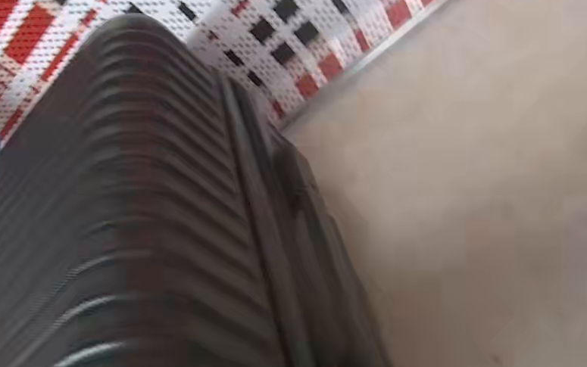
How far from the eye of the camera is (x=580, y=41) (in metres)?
0.383

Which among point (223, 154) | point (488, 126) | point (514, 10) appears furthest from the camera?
point (514, 10)

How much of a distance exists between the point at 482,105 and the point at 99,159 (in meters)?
0.278

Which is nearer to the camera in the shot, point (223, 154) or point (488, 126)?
point (223, 154)

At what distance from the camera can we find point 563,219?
31.9 centimetres

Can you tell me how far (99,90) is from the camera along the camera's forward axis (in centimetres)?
29.1

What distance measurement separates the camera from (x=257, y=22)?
0.528 metres

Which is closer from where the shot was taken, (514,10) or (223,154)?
(223,154)

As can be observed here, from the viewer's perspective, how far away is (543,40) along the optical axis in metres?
0.405

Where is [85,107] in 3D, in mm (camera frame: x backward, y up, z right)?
(-287, 40, -119)

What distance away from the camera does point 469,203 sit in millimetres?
364

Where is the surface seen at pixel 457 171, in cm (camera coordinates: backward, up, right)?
(-38.6, 0.4, 10.8)

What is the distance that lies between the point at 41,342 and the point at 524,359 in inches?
9.65

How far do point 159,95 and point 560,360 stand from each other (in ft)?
0.803

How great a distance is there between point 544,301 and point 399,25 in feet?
1.049

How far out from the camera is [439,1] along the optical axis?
0.533 m

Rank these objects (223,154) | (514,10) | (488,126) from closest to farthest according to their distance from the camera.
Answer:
1. (223,154)
2. (488,126)
3. (514,10)

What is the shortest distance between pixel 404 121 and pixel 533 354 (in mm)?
212

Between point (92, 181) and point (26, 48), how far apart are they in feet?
1.101

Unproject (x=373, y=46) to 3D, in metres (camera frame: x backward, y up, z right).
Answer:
(-0.556, 0.120, 0.071)

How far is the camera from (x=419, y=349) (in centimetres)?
32.4

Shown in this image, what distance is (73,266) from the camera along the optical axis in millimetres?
195
